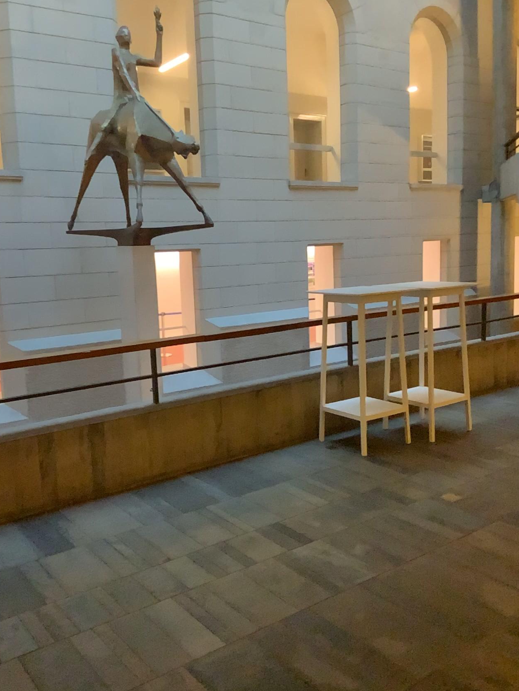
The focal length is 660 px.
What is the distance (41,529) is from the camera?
3.67 metres

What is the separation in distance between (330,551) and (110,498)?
1556 millimetres

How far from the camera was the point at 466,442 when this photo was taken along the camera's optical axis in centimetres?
487

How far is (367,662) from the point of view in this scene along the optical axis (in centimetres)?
244

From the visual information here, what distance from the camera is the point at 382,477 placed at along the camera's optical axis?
4.31 meters

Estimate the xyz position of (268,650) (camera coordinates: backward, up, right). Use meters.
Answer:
(-2.54, -1.16, 0.03)

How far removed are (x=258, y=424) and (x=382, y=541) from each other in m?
1.72

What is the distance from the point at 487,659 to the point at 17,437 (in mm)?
2737

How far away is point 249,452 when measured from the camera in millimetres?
4911

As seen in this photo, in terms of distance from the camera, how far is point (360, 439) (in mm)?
4722

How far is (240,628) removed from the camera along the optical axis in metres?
2.69

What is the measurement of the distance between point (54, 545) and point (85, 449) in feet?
2.54

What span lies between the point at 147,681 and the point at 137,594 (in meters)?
0.59

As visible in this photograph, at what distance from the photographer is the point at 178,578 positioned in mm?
3081

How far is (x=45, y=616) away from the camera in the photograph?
2798 millimetres

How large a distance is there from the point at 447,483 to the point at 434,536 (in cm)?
76

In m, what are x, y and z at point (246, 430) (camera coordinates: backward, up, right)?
(-4.88, -0.63, -0.10)

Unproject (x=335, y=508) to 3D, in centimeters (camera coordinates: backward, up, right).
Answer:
(-385, -95, 44)
